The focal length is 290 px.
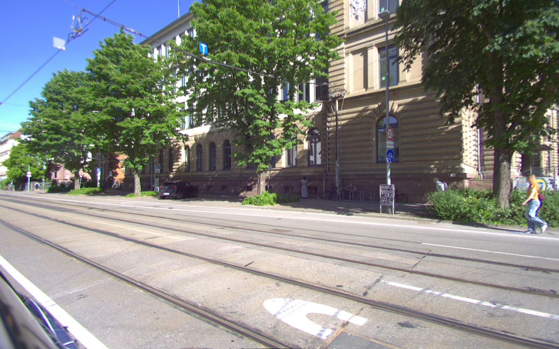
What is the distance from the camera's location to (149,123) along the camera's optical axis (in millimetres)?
26724

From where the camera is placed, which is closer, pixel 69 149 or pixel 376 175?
pixel 376 175

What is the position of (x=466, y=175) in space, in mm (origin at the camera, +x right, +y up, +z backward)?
(10219, -115, -15489)

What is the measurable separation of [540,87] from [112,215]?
59.1ft

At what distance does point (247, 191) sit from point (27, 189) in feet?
169

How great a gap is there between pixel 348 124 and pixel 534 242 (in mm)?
14064

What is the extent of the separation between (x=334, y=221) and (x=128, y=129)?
2184 cm

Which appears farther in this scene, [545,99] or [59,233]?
[545,99]

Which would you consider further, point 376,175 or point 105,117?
point 105,117

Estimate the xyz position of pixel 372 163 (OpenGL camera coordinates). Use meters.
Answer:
(6.35, 0.63, -18.98)

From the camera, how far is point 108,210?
1589cm

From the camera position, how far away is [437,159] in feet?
54.4

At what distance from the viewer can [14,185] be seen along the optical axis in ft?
194

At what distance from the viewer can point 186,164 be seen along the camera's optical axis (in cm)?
3368

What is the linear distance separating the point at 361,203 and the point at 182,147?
886 inches

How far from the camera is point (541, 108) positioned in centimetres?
960

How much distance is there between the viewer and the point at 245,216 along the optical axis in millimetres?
12858

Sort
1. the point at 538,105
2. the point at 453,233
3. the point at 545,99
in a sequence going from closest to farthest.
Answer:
1. the point at 453,233
2. the point at 545,99
3. the point at 538,105

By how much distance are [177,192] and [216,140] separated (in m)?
7.31

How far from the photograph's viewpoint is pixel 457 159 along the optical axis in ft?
52.6

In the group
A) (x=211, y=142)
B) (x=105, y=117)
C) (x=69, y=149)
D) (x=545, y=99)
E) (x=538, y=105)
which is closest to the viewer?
(x=545, y=99)

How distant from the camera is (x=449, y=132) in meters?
16.3

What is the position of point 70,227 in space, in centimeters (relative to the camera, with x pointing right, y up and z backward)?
(-694, -178, -987)
